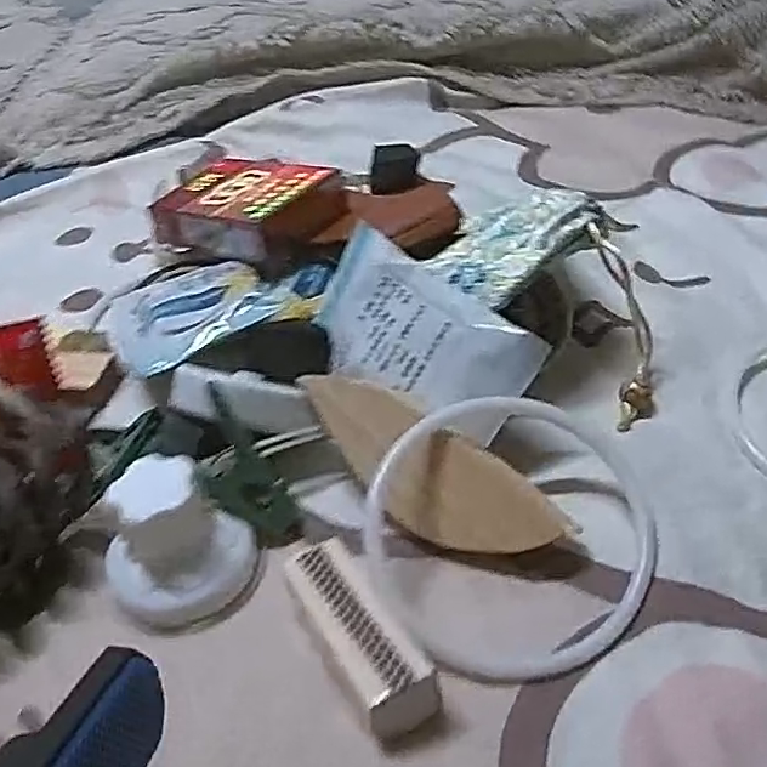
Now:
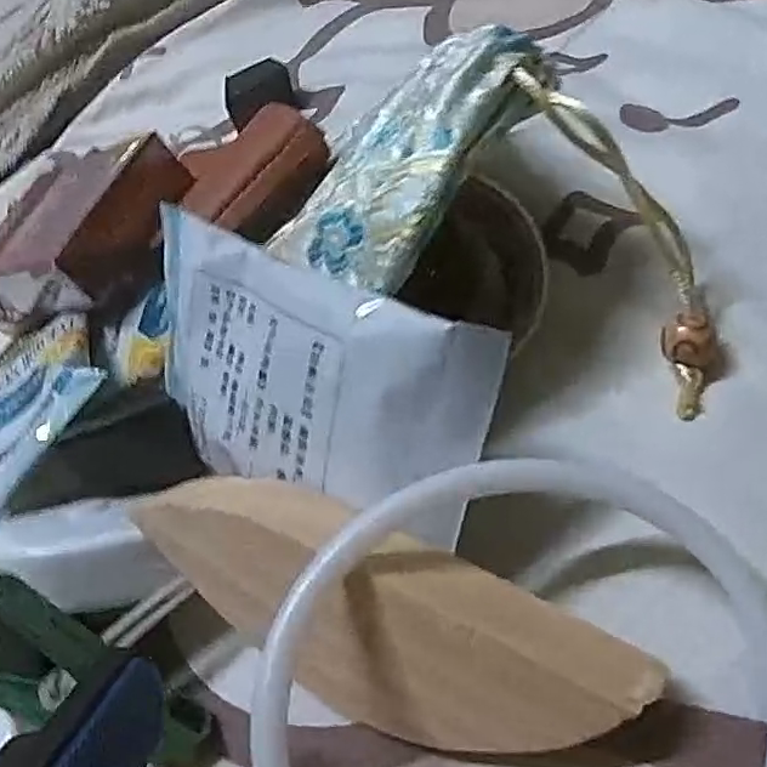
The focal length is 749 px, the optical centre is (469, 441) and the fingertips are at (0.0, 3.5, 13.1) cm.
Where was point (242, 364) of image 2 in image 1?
[391, 324]
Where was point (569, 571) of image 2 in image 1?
[541, 482]
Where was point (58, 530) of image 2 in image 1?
[242, 378]
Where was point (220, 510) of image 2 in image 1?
[368, 388]
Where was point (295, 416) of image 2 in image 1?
[419, 358]
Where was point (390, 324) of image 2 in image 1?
[492, 325]
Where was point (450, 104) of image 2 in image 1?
[551, 229]
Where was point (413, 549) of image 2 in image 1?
[467, 436]
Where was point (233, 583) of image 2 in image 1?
[360, 427]
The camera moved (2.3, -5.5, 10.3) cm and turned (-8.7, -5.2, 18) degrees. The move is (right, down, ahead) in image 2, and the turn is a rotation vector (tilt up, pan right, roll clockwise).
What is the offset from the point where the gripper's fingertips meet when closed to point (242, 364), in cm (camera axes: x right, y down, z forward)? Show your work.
Same point in image 1: (391, 324)
Lens distortion: small
Corrected for the turn = (391, 324) rotated by (8.7, 5.2, -18) degrees = (406, 227)
Parallax in x = 406 − 242 = 164 px
Pixels from centre = 406 − 469 = -63 px
Depth = (focal length × move right − pixels from centre × move ahead) ÷ parallax = (749 × 2.3 − (-63) × 10.3) ÷ 164 = (1722.7 − (-648.9)) ÷ 164 = 2371.6 ÷ 164 = 14.5 cm
Right of the camera ≈ -4.6 cm
Down from the camera ≈ -1.5 cm
From the fingertips = (right, down, depth) − fingertips = (-4.6, -1.5, 14.5) − (0.0, 3.5, 13.1) = (-4.6, -5.0, 1.4) cm
Would the fingertips close on that exact spot? no
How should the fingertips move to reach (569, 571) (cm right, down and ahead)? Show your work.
Same point in image 1: (541, 482)
Lens distortion: small
Corrected for the turn = (541, 482) rotated by (8.7, 5.2, -18) degrees = (601, 334)
Parallax in y = 334 − 571 = -237 px
Pixels from centre = 334 − 441 = -107 px
Depth = (focal length × move down − pixels from centre × move ahead) ÷ parallax = (749 × (-5.5) − (-107) × 10.3) ÷ (-237) = (-4119.5 − (-1102.1)) ÷ (-237) = -3017.4 ÷ (-237) = 12.7 cm
Right of the camera = (x − centre x) × depth ÷ focal length = (569 − 469) × 12.7 ÷ 749 = 1.7 cm
Down from the camera = (y − centre y) × depth ÷ focal length = (571 − 441) × 12.7 ÷ 749 = 2.2 cm
From the fingertips = (right, down, depth) − fingertips = (1.7, 2.2, 12.7) − (0.0, 3.5, 13.1) = (1.7, -1.3, -0.4) cm
Would the fingertips close on that exact spot? maybe
